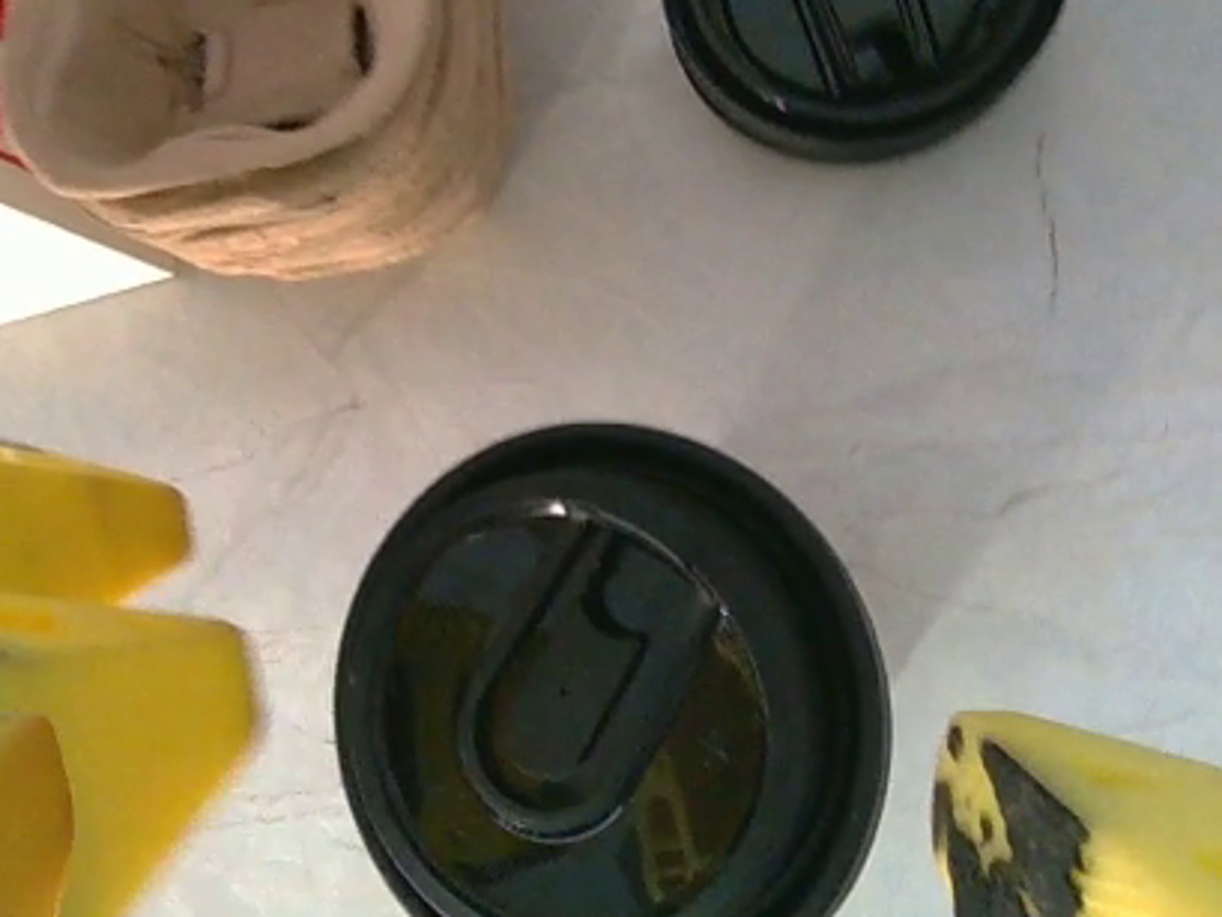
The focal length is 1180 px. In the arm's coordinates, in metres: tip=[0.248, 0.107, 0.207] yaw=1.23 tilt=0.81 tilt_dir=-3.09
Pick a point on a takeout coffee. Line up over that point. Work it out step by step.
Takeout coffee: at (608, 712)
Spot straight below the gripper: (708, 729)
Offset right in the image ~ -0.015 m
Offset up in the image ~ 0.002 m
Image right, in the arm's axes = (cos(yaw), sin(yaw)) = (cos(1.23), sin(1.23)) = (0.334, 0.942)
Image up, in the arm's axes = (-sin(yaw), cos(yaw)) = (-0.942, 0.334)
Move = offset right * image right + offset up * image up = -0.015 * (0.334, 0.942) + 0.002 * (-0.942, 0.334) = (-0.007, -0.013) m
New position = tip + move = (0.248, 0.107) + (-0.007, -0.013) = (0.241, 0.094) m
Length of the move = sqrt((-0.007)**2 + (-0.013)**2) = 0.015 m
Lined up already (within 0.02 m)? 0.015 < 0.02, so yes
